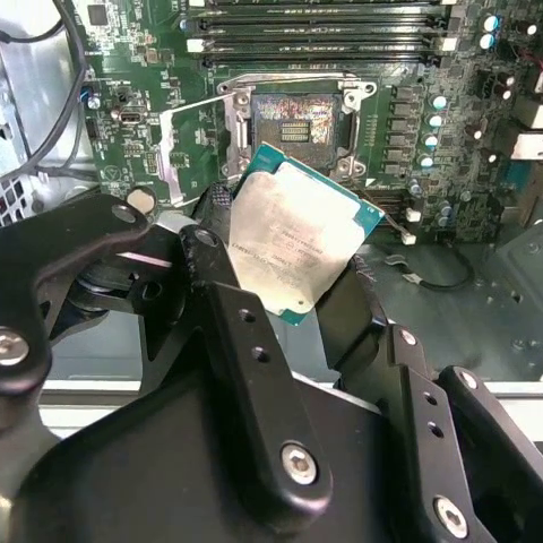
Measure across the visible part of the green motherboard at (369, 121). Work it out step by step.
True size ≈ 28.7 cm
Edge pixels: (86, 121), (527, 121)
Size in the image = 527 − 86 = 441 px
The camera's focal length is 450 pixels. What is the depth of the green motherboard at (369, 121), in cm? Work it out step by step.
Distance = focal length × true size / size in the image = 450 × 28.7 / 441 = 29.3 cm
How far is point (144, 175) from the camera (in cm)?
32.7
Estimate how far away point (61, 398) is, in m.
0.243
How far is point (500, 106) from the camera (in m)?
0.292
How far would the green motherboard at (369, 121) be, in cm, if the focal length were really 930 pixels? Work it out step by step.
Distance = focal length × true size / size in the image = 930 × 28.7 / 441 = 60.5 cm
